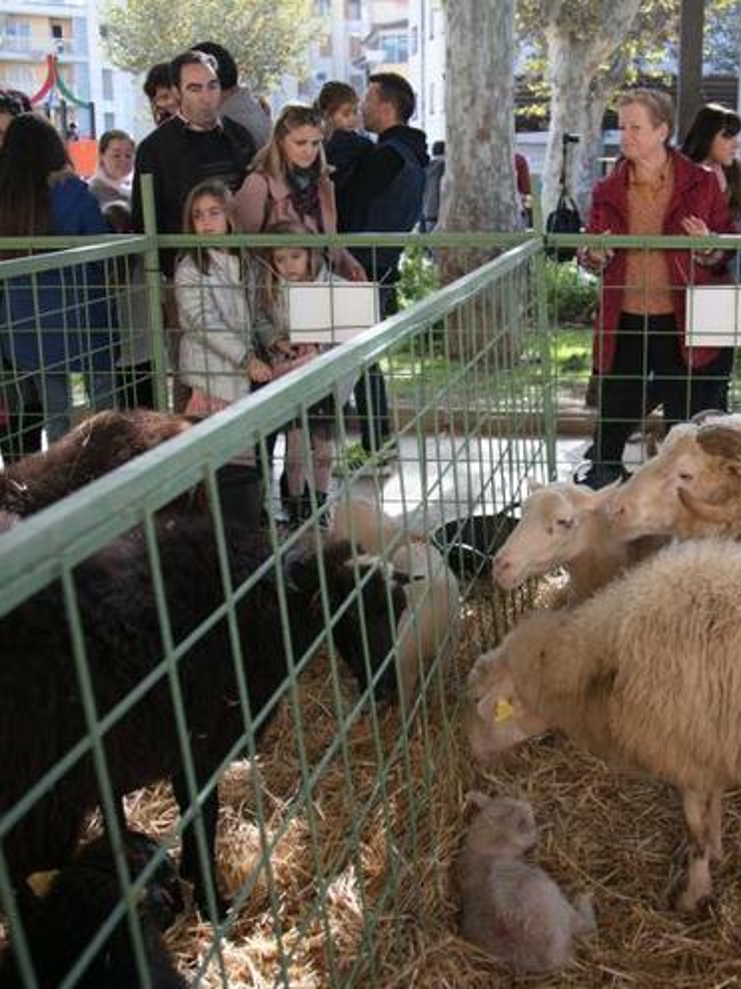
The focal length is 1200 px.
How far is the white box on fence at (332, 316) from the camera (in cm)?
484.4
